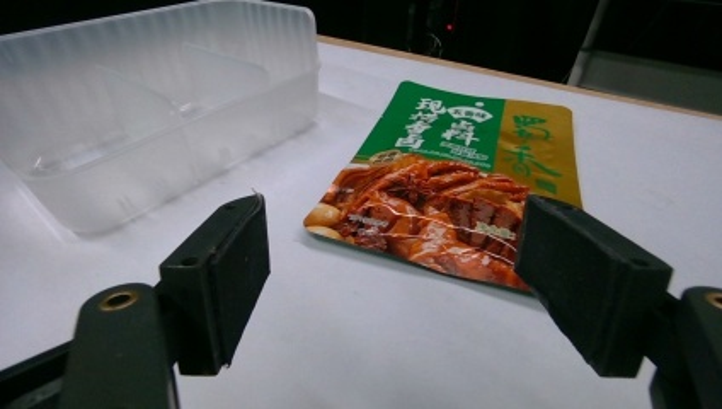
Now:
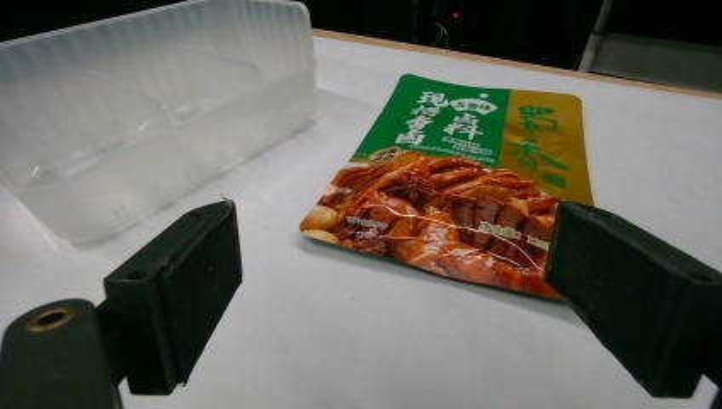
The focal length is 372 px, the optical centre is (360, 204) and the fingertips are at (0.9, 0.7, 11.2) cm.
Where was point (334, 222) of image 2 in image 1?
[337, 219]
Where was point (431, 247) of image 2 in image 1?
[430, 246]
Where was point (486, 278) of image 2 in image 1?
[482, 275]
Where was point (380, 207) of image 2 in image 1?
[381, 206]
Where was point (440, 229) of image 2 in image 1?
[438, 228]
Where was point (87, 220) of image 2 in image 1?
[92, 211]
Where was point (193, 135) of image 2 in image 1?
[199, 132]
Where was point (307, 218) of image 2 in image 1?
[310, 215]
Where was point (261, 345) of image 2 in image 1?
[267, 333]
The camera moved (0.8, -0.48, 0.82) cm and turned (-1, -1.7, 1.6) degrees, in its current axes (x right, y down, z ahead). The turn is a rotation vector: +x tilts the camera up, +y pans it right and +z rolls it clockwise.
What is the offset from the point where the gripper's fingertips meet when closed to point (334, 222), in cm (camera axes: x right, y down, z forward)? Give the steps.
In image 1: (337, 219)
Lens distortion: small
Corrected for the turn = (337, 219) rotated by (1, 1.7, -1.6) degrees = (348, 213)
Shift in x = 348 − 334 = 14 px
Pixels from centre = 348 − 360 = -12 px
Depth = (focal length × move right − pixels from centre × move ahead) ÷ shift = (372 × 0.8 − (-12) × 0.82) ÷ 14 = (297.6 − (-9.84)) ÷ 14 = 307.44 ÷ 14 = 22.0 cm
Right of the camera = (x − centre x) × depth ÷ focal length = (334 − 360) × 22.0 ÷ 372 = -1.5 cm
Down from the camera = (y − centre y) × depth ÷ focal length = (222 − 204) × 22.0 ÷ 372 = 1.1 cm
From the fingertips = (right, down, depth) − fingertips = (-1.5, 1.1, 22.0) − (0.9, 0.7, 11.2) = (-2.4, 0.4, 10.8) cm
Between the fingers? no
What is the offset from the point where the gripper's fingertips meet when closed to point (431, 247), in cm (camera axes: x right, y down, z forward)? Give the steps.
In image 1: (430, 246)
Lens distortion: small
Corrected for the turn = (430, 246) rotated by (1, 1.7, -1.6) degrees = (442, 238)
Shift in x = 442 − 431 = 11 px
Pixels from centre = 442 − 360 = 82 px
Depth = (focal length × move right − pixels from centre × move ahead) ÷ shift = (372 × 0.8 − 82 × 0.82) ÷ 11 = (297.6 − 67.24) ÷ 11 = 230.36 ÷ 11 = 20.9 cm
Right of the camera = (x − centre x) × depth ÷ focal length = (431 − 360) × 20.9 ÷ 372 = 4.0 cm
Down from the camera = (y − centre y) × depth ÷ focal length = (247 − 204) × 20.9 ÷ 372 = 2.4 cm
From the fingertips = (right, down, depth) − fingertips = (4.0, 2.4, 20.9) − (0.9, 0.7, 11.2) = (3.1, 1.7, 9.7) cm
Between the fingers? no
